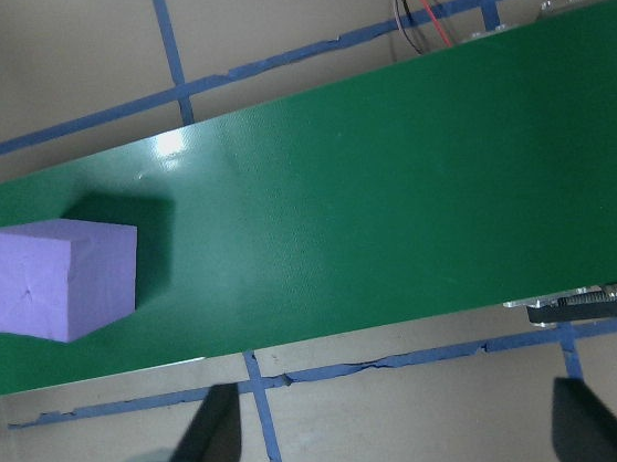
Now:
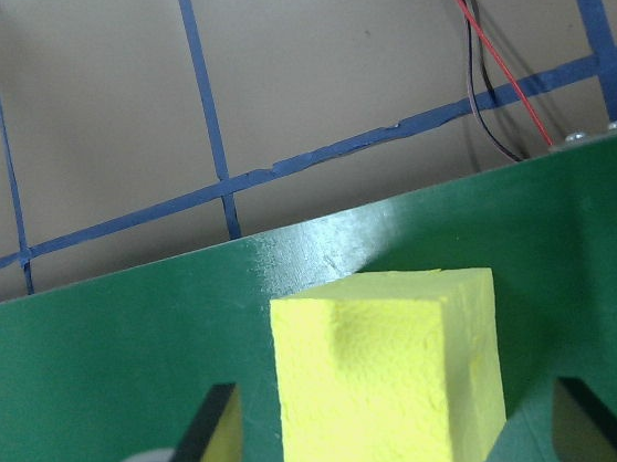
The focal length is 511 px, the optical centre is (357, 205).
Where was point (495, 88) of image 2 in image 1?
[412, 13]
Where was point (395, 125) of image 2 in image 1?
[336, 38]
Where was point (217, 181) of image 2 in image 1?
[173, 86]
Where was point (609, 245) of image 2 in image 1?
[497, 97]
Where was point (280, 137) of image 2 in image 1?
[235, 48]
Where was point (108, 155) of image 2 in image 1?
[51, 64]
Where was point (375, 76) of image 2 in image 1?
[319, 0]
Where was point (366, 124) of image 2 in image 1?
[312, 37]
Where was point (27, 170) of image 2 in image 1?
out of view
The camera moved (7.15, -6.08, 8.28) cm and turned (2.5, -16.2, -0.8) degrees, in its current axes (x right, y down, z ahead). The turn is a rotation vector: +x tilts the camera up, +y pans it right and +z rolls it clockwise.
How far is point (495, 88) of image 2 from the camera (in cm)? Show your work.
Same point in image 1: (412, 13)
Lens distortion: small
With the camera's turn undone = (412, 13) rotated by (-2.5, 16.2, 0.8) degrees = (568, 27)
Disparity in x = 568 - 495 = 73 px
Pixels from centre = 568 - 357 = 211 px
Depth = (focal length * move right - pixels from centre * move ahead) / disparity = (511 * 7.15 - 211 * 8.28) / 73 = (3653.65 - 1747.08) / 73 = 1906.57 / 73 = 26.1 cm
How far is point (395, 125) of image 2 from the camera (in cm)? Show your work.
Same point in image 1: (336, 38)
Lens distortion: small
With the camera's turn undone = (336, 38) rotated by (-2.5, 16.2, 0.8) degrees = (485, 59)
Disparity in x = 485 - 395 = 90 px
Pixels from centre = 485 - 357 = 128 px
Depth = (focal length * move right - pixels from centre * move ahead) / disparity = (511 * 7.15 - 128 * 8.28) / 90 = (3653.65 - 1059.84) / 90 = 2593.81 / 90 = 28.8 cm
